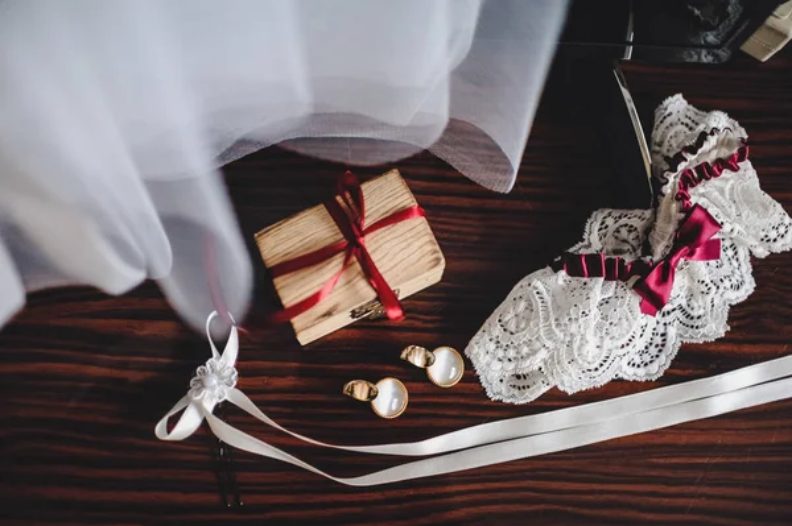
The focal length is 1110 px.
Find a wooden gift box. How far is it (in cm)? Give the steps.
Position in the image: (353, 288)
Endpoints: (276, 289), (429, 228)
Size in the image = √((429 - 276)² + (289 - 228)²) = 165 px
True size ≈ 8.0 cm
Distance = focal length × true size / size in the image = 1110 × 8.0 / 165 = 53.8 cm
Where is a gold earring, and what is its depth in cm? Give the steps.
Position in the image: (380, 396)
Endpoints: (343, 386), (405, 402)
Size in the image = √((405 - 343)² + (402 - 386)²) = 64 px
True size ≈ 3.1 cm
Distance = focal length × true size / size in the image = 1110 × 3.1 / 64 = 53.8 cm
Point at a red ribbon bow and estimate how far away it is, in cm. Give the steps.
Position in the image: (349, 248)
Endpoints: (281, 322), (416, 204)
Size in the image = √((416 - 281)² + (322 - 204)²) = 179 px
True size ≈ 8.6 cm
Distance = focal length × true size / size in the image = 1110 × 8.6 / 179 = 53.3 cm
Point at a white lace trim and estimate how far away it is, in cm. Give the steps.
Position in the image: (611, 311)
Endpoints: (493, 398), (754, 174)
Size in the image = √((754 - 493)² + (398 - 174)²) = 344 px
True size ≈ 17.0 cm
Distance = focal length × true size / size in the image = 1110 × 17.0 / 344 = 54.9 cm
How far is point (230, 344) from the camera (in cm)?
53.2
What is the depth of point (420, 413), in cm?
54.2
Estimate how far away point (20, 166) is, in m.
0.43
